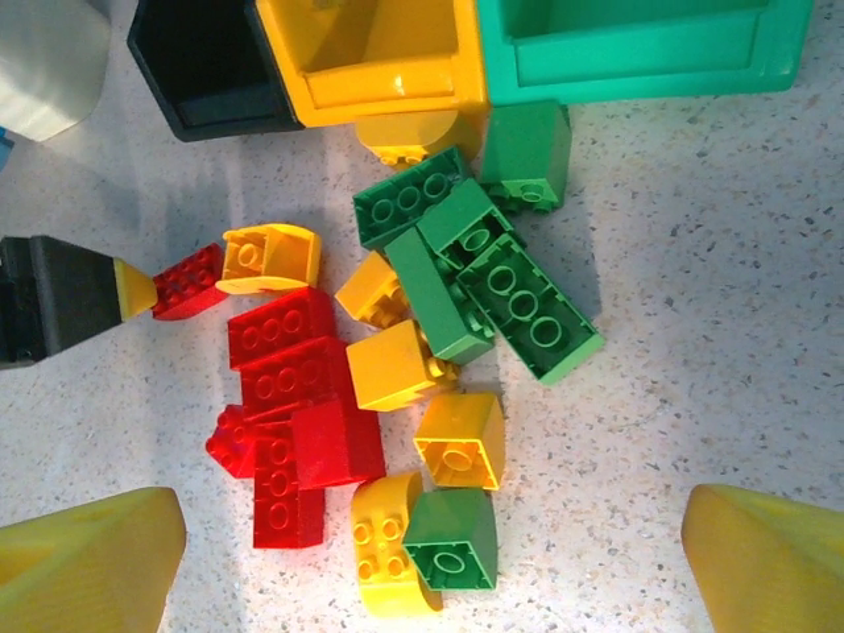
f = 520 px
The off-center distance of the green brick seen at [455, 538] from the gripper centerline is 1.1 cm right.
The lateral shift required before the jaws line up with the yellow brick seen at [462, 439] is 1.4 cm right.
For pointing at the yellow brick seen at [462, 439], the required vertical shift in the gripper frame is down.
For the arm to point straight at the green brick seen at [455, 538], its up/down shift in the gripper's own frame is 9.9 cm down.
